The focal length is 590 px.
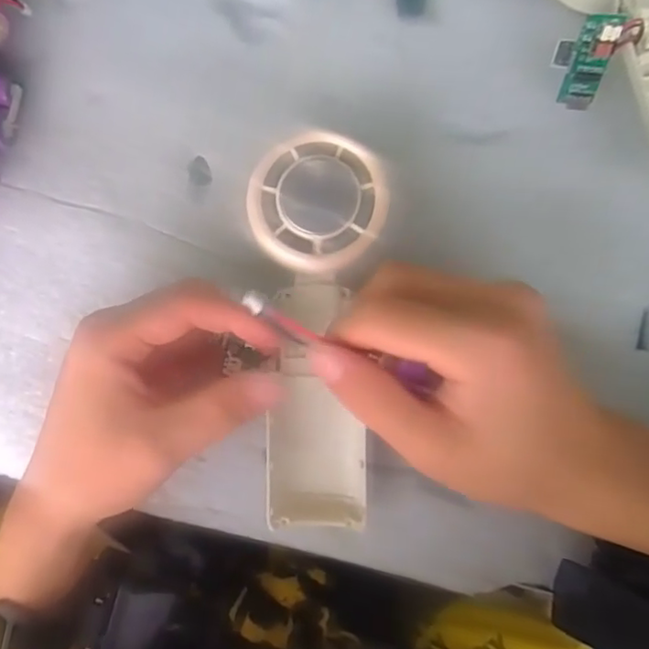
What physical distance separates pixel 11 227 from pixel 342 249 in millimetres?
166

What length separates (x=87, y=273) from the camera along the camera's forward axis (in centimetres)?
28.3

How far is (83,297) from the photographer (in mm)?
282

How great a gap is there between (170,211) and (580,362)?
0.677 feet

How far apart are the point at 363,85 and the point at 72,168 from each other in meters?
0.148

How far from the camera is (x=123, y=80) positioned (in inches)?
11.43

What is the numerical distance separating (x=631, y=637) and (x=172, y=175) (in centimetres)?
28.5

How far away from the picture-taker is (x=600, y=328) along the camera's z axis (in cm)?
29.6

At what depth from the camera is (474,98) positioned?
298 mm

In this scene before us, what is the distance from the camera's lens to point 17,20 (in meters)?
0.281

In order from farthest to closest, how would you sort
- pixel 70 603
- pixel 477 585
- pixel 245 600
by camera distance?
pixel 245 600, pixel 477 585, pixel 70 603

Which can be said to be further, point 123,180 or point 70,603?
point 123,180

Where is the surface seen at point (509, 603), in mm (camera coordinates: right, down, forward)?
(102, 160, 350)

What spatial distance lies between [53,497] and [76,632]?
82mm

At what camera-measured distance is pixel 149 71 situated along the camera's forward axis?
0.292 meters

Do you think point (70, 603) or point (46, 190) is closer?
point (70, 603)

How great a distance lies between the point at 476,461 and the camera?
0.704ft

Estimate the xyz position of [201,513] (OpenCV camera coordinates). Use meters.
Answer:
(-0.060, 0.091, 0.275)

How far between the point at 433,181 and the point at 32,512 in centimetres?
23.5

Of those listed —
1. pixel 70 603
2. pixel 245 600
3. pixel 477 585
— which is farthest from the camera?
pixel 245 600

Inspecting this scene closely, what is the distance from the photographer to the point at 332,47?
296 millimetres

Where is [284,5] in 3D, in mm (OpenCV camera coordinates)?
(-22, -156, 297)

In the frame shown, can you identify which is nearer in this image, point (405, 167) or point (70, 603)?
point (70, 603)
